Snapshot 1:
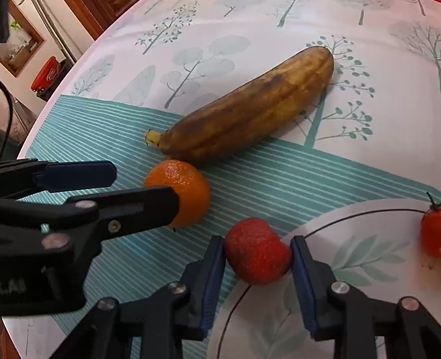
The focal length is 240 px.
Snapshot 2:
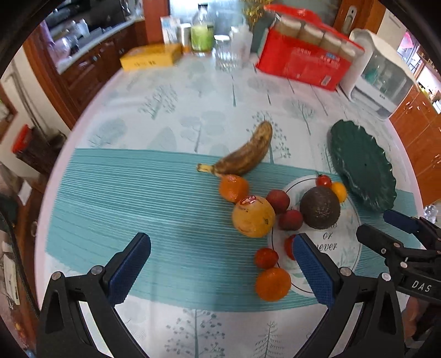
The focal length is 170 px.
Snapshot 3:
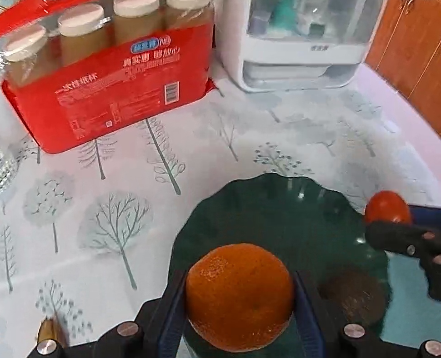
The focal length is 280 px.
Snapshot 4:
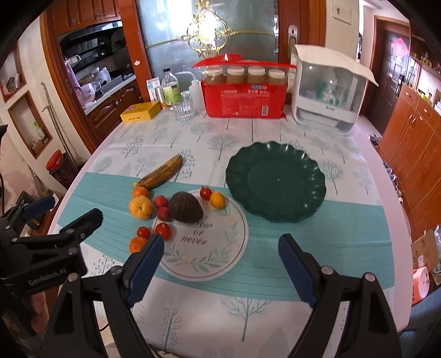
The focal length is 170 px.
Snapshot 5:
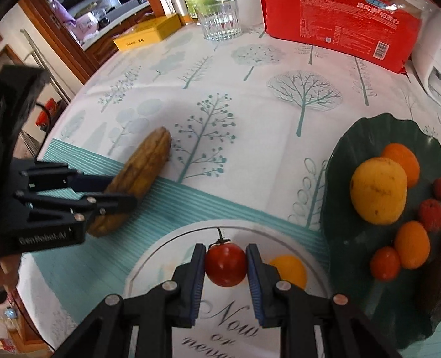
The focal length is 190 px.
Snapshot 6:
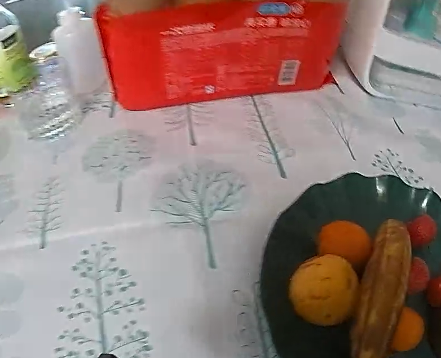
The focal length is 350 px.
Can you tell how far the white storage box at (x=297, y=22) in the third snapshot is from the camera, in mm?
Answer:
371
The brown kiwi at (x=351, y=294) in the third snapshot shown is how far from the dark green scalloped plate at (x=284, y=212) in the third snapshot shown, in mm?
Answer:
127
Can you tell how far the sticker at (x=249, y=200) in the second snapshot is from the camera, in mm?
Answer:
194
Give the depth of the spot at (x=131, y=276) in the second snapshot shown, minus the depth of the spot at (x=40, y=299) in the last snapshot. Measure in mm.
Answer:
-193
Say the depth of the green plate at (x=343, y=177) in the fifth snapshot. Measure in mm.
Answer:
137
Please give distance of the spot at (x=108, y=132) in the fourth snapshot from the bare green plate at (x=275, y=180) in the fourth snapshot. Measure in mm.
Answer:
1646
